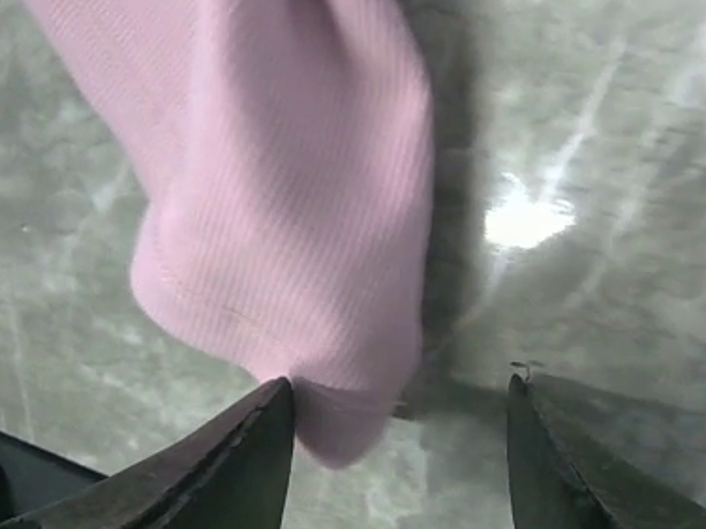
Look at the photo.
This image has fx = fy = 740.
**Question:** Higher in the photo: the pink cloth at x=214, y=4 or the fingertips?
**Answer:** the pink cloth at x=214, y=4

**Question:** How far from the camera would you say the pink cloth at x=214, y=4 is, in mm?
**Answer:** approx. 124 millimeters

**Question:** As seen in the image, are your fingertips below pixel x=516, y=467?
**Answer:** no

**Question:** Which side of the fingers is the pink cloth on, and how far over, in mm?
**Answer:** 30 millimeters left

